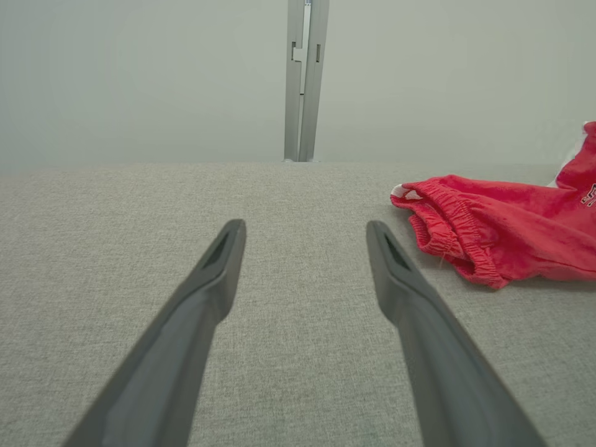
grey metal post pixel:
(303, 81)
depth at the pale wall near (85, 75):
59.3 centimeters.
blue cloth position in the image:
Not in frame.
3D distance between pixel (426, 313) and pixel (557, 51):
96.8 centimeters.
